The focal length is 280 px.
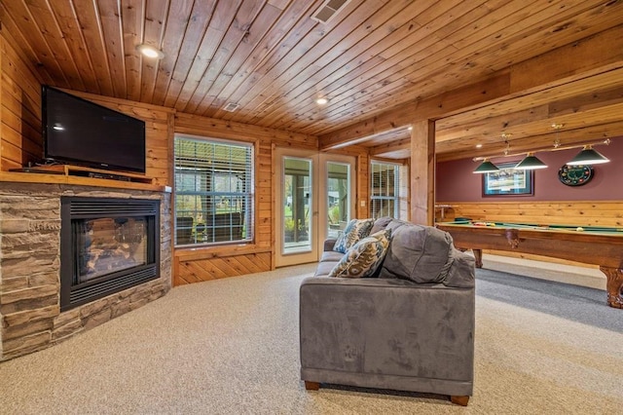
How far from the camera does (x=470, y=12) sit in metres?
1.79

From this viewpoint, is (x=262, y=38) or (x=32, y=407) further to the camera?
(x=262, y=38)

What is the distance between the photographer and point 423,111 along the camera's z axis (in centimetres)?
326

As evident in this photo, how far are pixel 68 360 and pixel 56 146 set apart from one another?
5.77 ft

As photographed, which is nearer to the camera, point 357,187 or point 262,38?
point 262,38

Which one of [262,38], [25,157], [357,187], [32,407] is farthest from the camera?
[357,187]

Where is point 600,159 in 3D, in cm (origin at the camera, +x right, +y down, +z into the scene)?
(372, -62, 358)

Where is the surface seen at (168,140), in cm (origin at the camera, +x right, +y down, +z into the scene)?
(-191, -89, 371)

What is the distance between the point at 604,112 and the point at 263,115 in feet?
15.3

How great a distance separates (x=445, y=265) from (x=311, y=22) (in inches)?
70.9

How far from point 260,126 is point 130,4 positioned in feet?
8.97

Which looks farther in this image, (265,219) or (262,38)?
(265,219)

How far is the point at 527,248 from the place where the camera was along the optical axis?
3508 millimetres

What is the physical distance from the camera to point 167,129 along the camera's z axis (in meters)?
3.70

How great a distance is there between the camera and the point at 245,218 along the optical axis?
4.52 metres

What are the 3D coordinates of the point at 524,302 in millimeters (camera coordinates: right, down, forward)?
(2376, 1060, 3098)

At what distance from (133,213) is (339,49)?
2655mm

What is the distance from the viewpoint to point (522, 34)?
2.02 m

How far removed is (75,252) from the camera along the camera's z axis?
96.9 inches

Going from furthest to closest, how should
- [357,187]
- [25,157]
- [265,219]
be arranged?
[357,187] → [265,219] → [25,157]

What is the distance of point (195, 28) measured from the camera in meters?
2.00

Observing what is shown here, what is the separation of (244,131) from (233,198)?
1072 millimetres

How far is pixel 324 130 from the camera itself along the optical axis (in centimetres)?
475
